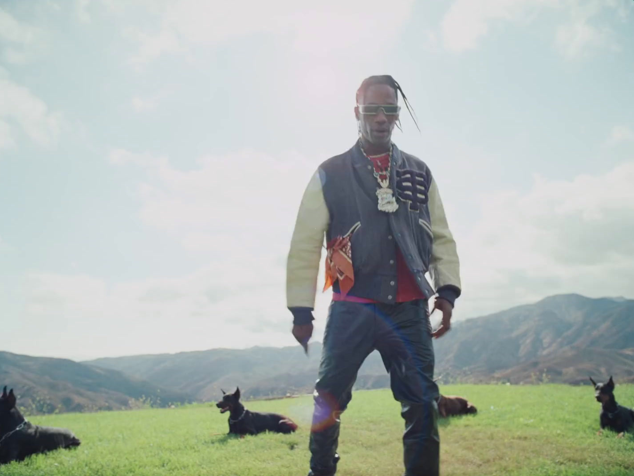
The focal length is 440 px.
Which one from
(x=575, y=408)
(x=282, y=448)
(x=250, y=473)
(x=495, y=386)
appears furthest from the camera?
(x=495, y=386)

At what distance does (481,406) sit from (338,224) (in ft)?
24.8

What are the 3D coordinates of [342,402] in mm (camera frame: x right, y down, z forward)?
(200, 1286, 3446)

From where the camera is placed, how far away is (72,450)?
6290 mm

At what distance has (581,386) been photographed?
42.8ft

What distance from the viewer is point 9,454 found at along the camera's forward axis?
18.4ft

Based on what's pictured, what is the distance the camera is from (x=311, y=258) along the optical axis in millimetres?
3758

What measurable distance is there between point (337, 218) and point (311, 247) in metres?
0.34

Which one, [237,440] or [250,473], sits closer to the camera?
[250,473]

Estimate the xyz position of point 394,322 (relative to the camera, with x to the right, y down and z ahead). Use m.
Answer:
(0.61, 0.66, 3.43)

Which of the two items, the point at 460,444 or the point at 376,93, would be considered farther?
the point at 460,444

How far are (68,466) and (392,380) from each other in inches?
168

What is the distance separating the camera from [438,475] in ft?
10.5

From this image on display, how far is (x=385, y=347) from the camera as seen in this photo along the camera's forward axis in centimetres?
347

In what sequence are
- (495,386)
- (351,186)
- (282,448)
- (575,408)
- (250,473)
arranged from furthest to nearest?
(495,386)
(575,408)
(282,448)
(250,473)
(351,186)

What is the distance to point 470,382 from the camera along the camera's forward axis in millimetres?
19510

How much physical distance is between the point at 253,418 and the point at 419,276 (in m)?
5.27

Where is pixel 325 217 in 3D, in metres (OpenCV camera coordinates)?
(0.08, -0.18, 3.86)

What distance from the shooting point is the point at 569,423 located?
722 cm

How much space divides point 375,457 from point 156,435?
4.05 meters

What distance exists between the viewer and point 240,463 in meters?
5.27

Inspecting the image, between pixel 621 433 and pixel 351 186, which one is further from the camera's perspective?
pixel 621 433

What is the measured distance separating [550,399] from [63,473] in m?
9.41
